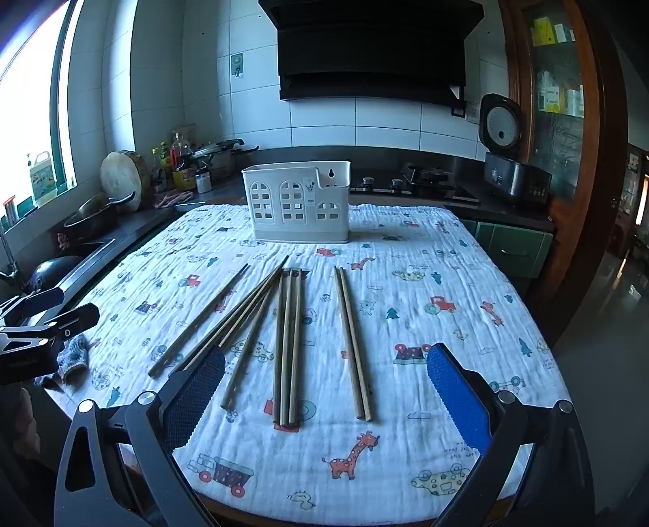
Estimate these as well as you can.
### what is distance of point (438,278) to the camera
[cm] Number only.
35.1

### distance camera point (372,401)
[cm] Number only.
20.1

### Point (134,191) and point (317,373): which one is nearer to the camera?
point (317,373)

